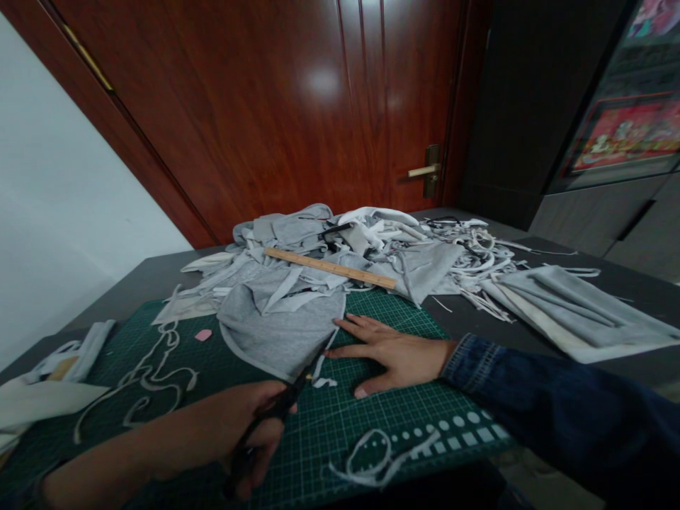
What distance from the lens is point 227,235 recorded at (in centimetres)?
81.5

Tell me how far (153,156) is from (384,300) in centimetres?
79.2

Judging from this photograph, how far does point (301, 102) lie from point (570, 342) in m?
0.900

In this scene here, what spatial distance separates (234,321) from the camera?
1.336 feet

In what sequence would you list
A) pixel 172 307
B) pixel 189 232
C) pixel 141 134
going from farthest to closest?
1. pixel 189 232
2. pixel 141 134
3. pixel 172 307

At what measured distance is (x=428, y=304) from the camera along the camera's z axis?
0.412 metres

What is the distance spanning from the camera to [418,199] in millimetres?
869

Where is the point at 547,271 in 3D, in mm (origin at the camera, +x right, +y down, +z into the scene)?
(385, 41, 404)

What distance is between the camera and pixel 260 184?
74.0 centimetres

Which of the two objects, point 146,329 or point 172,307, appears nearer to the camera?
point 146,329

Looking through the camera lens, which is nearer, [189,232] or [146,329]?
[146,329]

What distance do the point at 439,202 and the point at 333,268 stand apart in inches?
26.21

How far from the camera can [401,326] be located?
369 mm

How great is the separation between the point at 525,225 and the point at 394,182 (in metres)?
0.454

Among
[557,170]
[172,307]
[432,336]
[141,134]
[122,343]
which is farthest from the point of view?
[141,134]

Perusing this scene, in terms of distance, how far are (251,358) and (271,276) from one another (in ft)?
0.665

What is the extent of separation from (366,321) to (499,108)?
2.869ft

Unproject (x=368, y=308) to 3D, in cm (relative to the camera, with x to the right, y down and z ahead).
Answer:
(5.3, 13.5, 41.8)

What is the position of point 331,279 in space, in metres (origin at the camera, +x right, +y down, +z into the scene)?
(-0.016, 0.066, 0.446)

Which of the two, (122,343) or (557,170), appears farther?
(557,170)

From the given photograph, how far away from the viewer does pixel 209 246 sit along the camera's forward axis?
82.4 cm

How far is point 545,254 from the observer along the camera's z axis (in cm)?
50.6

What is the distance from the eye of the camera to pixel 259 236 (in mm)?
569
